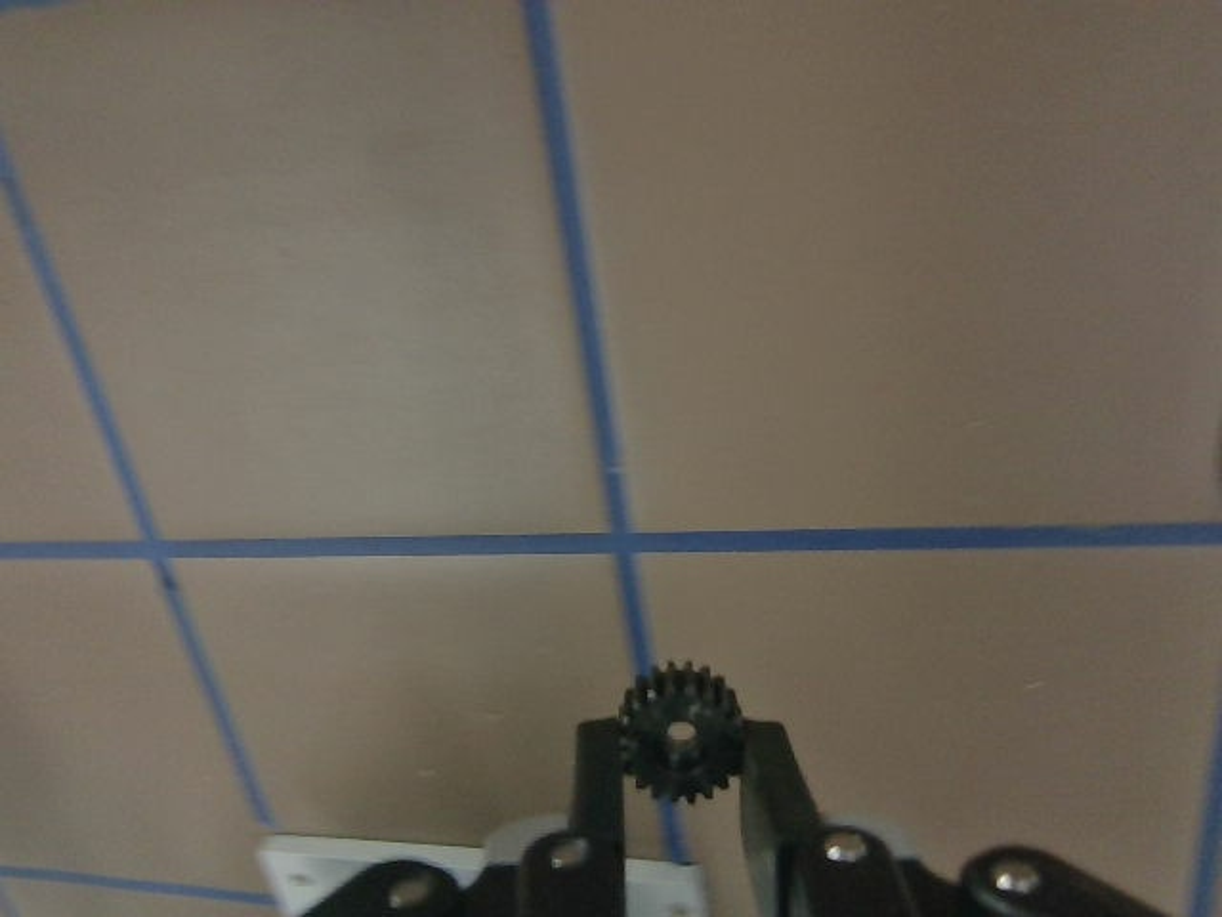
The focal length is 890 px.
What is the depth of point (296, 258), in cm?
37.3
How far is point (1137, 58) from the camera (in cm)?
27.5
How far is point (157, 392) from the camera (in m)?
0.42
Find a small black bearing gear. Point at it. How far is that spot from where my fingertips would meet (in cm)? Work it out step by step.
Where the fingertips would meet: at (680, 778), depth ≈ 16.0 cm
Small black bearing gear: at (680, 717), depth ≈ 14.6 cm
Ahead = object depth - fingertip depth = 14.6 - 16.0 = -1.4 cm
Right of the fingertips ≈ -0.1 cm
Down from the fingertips ≈ -1.5 cm
Distance = √(ahead² + right² + down²) = √((-1.4)² + (-0.1)² + (-1.5)²) = 2.1 cm
